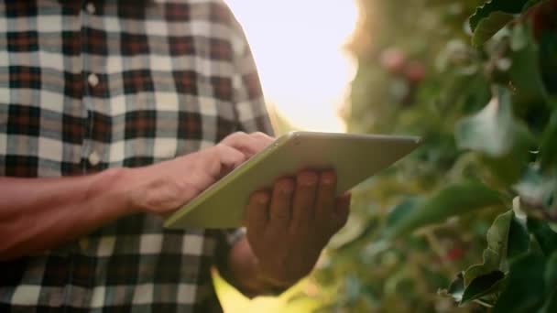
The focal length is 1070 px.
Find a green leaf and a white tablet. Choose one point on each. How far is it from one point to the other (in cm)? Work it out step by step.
Green leaf: at (445, 207), depth: about 84.9 cm
White tablet: at (289, 163), depth: about 100.5 cm
Gap in the image plane: about 12.7 cm
Depth gap = 100.5 - 84.9 = 15.6 cm
Total distance = sqrt(gap in the image plane^2 + depth gap^2) = sqrt(12.7^2 + 15.6^2) = 20.1 cm
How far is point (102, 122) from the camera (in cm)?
121.2
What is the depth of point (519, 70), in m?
0.756
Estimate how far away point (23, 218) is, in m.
1.101
